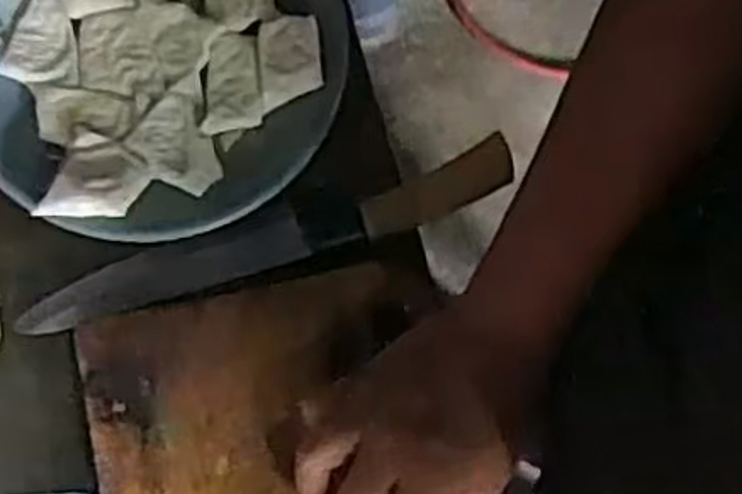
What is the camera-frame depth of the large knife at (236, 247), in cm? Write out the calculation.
Opposite edges: (14, 328), (514, 162)
Real size parallel to the image plane ≈ 29.1 cm
Apparent size = sqrt((514 - 14)^2 + (328 - 162)^2) = 527 px
Focal length ≈ 1030 px
Distance from the camera = focal length * real size / apparent size = 1030 * 29.1 / 527 = 56.9 cm
